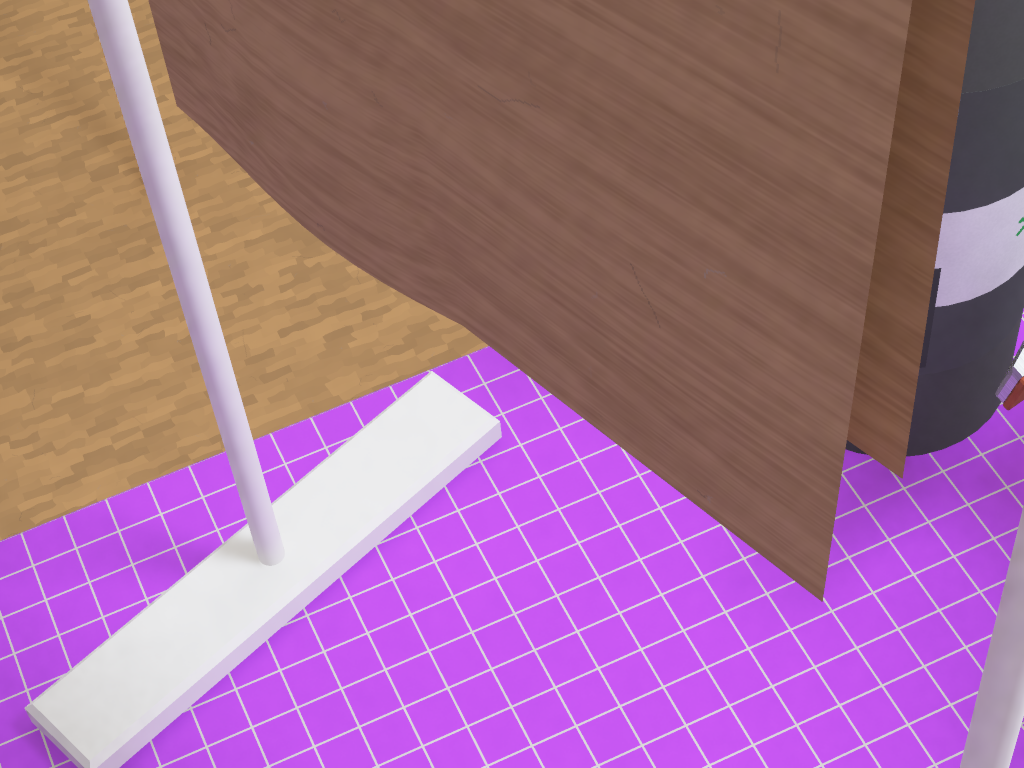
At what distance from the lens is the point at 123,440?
69.46 inches

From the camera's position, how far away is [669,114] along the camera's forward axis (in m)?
0.267

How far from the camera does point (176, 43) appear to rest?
0.377 metres

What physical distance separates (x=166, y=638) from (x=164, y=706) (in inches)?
0.83

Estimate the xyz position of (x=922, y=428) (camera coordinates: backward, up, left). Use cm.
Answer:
(-58.2, -1.3, -12.2)

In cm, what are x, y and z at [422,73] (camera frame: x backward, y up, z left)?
(-31.0, 4.9, 1.4)

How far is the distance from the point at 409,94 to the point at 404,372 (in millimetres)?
1477

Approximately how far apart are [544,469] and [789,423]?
0.310m

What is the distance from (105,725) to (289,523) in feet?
0.262

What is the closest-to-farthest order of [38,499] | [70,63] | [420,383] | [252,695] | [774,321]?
[774,321], [252,695], [420,383], [38,499], [70,63]

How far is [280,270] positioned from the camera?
187.9 centimetres

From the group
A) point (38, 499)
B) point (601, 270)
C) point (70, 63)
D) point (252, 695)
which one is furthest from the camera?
point (70, 63)

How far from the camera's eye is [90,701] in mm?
545

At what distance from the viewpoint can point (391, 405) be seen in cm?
60.3

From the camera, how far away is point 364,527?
575 millimetres

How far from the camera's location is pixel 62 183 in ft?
6.470

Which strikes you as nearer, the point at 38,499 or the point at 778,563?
the point at 778,563

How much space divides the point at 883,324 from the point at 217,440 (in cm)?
150.4

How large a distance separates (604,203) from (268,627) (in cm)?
29.9

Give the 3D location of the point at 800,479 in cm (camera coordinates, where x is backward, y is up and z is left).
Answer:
(-29.8, -1.5, -4.4)

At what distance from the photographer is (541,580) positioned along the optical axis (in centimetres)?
57.4

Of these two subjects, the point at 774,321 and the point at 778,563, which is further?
the point at 778,563
